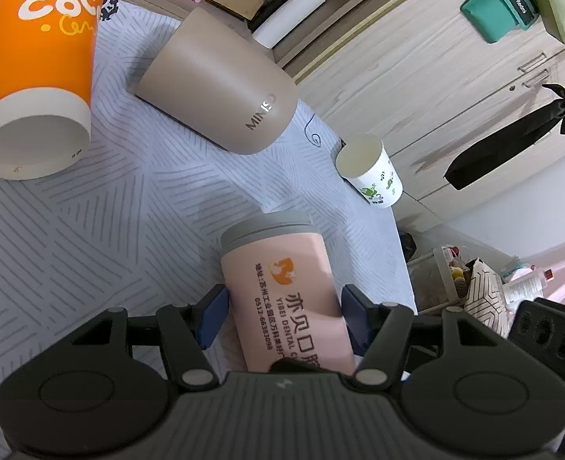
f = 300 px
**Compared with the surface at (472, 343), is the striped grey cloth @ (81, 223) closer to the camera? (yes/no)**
No

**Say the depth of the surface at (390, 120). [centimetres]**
It's 65.7 cm away.

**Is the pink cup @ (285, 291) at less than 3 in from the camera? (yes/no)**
No

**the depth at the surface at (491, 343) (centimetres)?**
The depth is 6.6 cm.

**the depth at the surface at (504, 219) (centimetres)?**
107.7 cm from the camera.

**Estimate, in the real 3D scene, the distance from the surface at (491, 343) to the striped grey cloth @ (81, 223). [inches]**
Best guess: 6.9 in.

